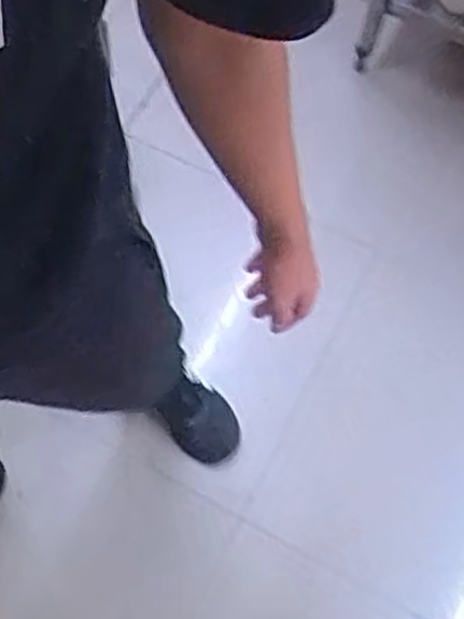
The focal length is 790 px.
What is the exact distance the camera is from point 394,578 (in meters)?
1.46

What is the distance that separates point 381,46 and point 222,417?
86.0 centimetres

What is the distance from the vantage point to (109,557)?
1464 millimetres

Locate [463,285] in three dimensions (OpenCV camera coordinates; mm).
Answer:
(469, -50, 1635)

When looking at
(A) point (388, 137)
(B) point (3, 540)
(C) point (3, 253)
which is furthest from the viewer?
(A) point (388, 137)

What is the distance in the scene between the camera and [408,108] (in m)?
1.70

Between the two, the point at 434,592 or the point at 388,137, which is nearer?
the point at 434,592

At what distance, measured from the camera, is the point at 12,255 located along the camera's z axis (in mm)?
627

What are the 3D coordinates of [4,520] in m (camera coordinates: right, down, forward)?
(-0.416, 0.387, 1.442)

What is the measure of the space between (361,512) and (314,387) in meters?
0.24

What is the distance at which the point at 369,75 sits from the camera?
173.4 cm

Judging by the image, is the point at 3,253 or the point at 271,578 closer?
the point at 3,253

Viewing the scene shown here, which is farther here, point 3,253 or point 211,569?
point 211,569

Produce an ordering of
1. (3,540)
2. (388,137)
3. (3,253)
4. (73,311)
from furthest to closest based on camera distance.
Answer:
(388,137) → (3,540) → (73,311) → (3,253)

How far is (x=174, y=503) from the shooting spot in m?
1.47

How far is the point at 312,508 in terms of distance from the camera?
58.13 inches

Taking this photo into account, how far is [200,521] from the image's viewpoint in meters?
1.46

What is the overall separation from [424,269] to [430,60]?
42.8 cm

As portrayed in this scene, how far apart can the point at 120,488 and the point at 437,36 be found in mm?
1089

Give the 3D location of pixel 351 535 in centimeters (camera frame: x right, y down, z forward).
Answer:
(21.8, 41.6, 148.0)

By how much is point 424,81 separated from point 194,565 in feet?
3.54

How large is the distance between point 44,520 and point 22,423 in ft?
0.60

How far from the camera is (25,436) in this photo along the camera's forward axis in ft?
4.81
